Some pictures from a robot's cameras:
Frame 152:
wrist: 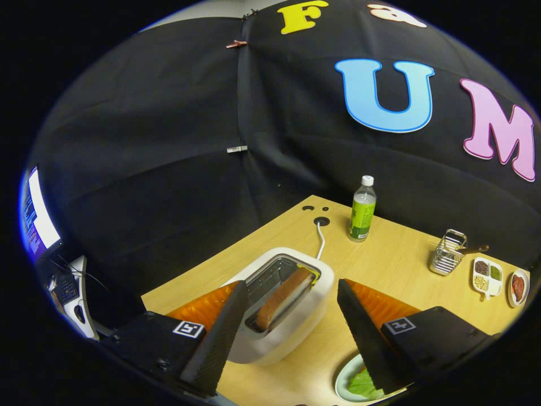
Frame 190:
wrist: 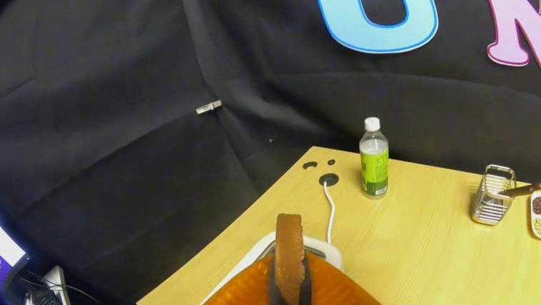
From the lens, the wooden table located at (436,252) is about 327 mm away.
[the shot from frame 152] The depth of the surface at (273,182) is 950 mm.
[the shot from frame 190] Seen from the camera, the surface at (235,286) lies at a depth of 96 mm.
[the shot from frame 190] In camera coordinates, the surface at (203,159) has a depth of 873 mm.
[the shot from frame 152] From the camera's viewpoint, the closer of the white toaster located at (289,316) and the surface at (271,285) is the white toaster located at (289,316).
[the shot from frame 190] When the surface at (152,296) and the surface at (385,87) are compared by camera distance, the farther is the surface at (385,87).
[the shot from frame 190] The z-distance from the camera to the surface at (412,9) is 376 mm.
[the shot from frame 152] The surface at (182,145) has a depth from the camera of 663 mm.
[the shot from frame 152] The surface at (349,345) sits 223 mm from the camera.
